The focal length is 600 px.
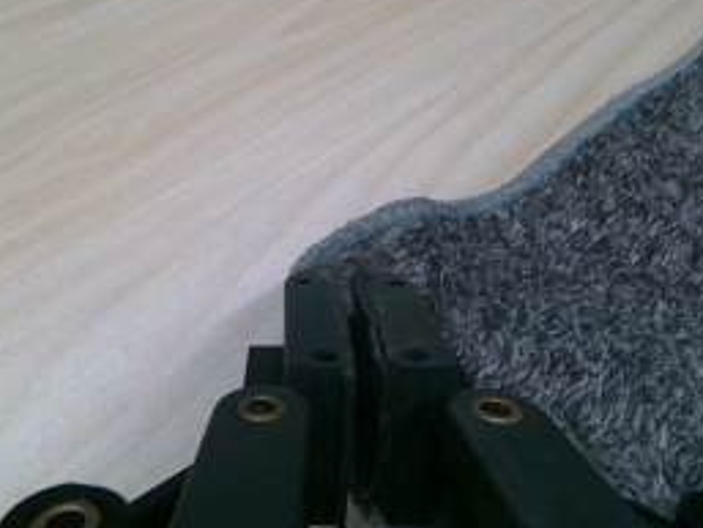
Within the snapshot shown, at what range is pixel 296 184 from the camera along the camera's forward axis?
0.176m

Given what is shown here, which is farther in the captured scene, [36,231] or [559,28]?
[559,28]

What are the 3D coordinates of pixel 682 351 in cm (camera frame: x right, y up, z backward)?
(8.2, -2.2, -15.6)

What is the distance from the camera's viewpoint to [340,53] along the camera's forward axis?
20.7 cm

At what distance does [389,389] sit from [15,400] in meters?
0.102

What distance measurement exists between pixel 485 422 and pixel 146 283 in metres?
0.109

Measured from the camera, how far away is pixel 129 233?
0.527 feet

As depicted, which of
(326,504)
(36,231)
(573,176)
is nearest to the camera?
(326,504)

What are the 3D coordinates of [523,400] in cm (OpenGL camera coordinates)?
(2.2, -1.7, -7.7)

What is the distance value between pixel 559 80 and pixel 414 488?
0.171 m

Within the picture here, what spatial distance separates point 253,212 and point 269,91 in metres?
0.049

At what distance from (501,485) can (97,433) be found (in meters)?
0.104

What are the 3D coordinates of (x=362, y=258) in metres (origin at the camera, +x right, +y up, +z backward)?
(0.002, 0.001, -0.157)

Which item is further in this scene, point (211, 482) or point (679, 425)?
point (679, 425)

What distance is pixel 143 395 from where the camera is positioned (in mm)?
138

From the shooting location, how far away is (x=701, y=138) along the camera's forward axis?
0.663ft

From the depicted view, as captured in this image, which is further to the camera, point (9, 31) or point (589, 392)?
point (9, 31)

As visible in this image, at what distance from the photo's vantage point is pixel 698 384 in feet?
0.484

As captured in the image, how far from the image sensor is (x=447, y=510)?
0.252ft

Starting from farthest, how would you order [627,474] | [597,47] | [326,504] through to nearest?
[597,47] → [627,474] → [326,504]

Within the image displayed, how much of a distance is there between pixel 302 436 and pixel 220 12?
18.6 cm

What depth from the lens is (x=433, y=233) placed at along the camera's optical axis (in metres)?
0.167

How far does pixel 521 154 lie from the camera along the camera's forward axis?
0.192 metres
